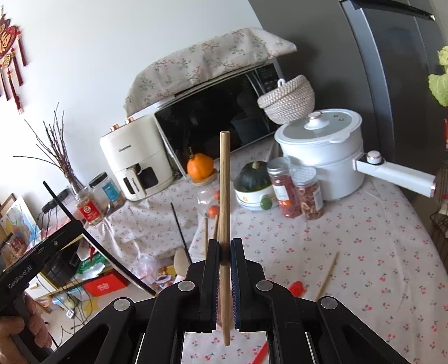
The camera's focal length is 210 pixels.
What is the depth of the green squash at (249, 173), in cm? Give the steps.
True size ≈ 8.5 cm
Edges: (247, 163), (254, 191)
Apparent size = sqrt((254 - 247)^2 + (191 - 163)^2) = 29 px
Distance = focal length * true size / apparent size = 210 * 8.5 / 29 = 61.6 cm
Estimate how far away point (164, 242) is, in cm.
80.4
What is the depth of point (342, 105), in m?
0.633
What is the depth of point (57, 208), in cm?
87.7
